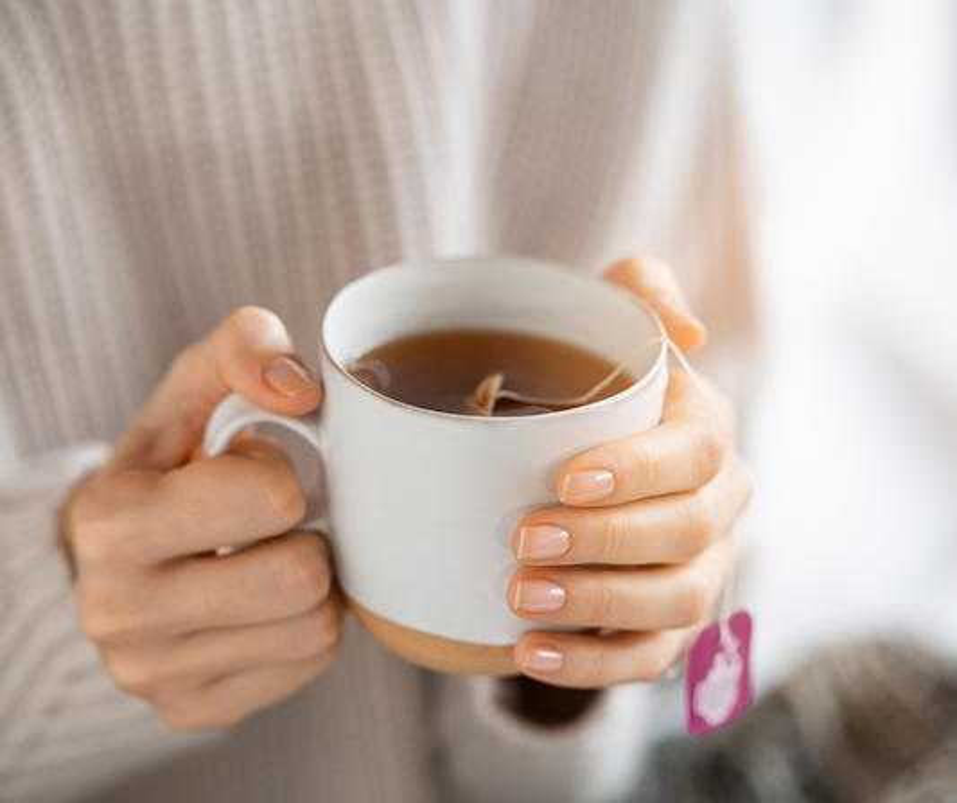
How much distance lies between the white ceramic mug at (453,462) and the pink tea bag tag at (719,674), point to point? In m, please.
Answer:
0.116 m
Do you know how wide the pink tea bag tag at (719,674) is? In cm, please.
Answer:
1.7 cm
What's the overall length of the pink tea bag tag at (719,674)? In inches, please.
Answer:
1.4 in
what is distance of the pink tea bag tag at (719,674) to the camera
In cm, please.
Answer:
36.6 cm
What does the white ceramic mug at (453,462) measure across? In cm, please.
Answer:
9.5 cm
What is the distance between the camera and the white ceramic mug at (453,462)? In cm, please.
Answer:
29.7 cm
